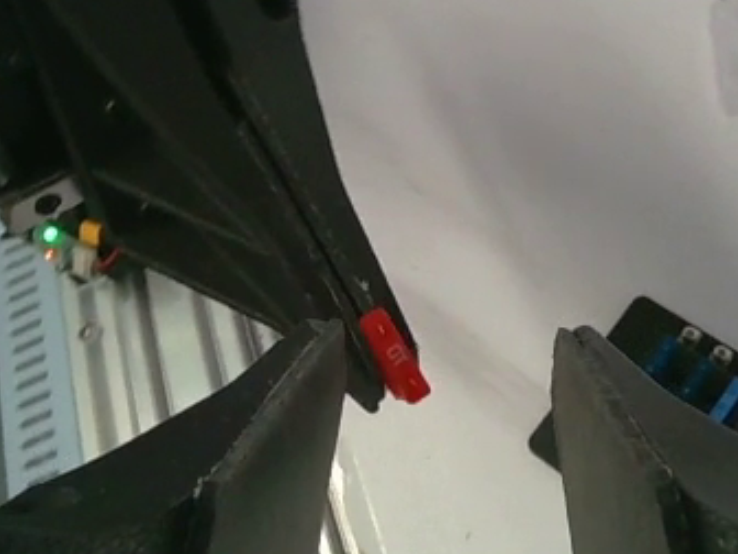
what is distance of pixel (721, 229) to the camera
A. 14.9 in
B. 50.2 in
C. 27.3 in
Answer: A.
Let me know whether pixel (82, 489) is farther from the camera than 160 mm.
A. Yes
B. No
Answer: B.
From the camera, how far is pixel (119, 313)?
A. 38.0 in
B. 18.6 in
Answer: B.
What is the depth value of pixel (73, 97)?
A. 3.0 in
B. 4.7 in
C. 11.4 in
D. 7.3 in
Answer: D.
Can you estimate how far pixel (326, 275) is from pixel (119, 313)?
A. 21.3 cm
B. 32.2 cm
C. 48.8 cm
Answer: B.
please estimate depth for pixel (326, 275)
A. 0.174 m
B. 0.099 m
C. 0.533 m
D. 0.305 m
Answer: A.
